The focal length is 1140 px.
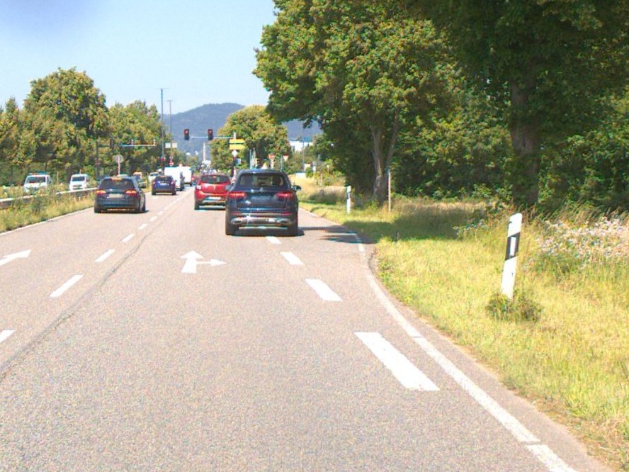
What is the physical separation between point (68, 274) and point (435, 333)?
7.92m

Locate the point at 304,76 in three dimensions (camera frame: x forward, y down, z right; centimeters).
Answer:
(5379, -717, -45)

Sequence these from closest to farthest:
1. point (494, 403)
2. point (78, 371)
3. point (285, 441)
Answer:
point (285, 441) → point (494, 403) → point (78, 371)

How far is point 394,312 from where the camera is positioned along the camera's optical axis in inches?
519

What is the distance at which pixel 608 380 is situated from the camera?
27.9 ft

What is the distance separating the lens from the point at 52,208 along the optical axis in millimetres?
40374

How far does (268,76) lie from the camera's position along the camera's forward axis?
184ft

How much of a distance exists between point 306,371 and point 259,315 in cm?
374

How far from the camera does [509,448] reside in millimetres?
6691

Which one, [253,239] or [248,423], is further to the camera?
[253,239]

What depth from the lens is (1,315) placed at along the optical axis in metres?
12.4

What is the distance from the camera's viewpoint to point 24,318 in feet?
39.8

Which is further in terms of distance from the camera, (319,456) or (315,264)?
(315,264)

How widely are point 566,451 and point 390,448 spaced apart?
0.97 meters

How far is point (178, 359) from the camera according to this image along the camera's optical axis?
9511mm

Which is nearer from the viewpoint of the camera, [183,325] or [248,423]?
[248,423]

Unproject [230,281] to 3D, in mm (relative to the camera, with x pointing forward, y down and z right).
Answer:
(16902, 635, -1249)

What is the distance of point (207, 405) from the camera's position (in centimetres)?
774

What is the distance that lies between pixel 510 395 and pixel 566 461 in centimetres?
193

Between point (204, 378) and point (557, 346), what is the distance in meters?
3.25

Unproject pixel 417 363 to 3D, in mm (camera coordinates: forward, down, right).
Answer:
(9630, 1002, 847)

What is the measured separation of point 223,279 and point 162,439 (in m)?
10.4

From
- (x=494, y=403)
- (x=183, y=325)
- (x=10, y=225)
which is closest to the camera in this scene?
(x=494, y=403)
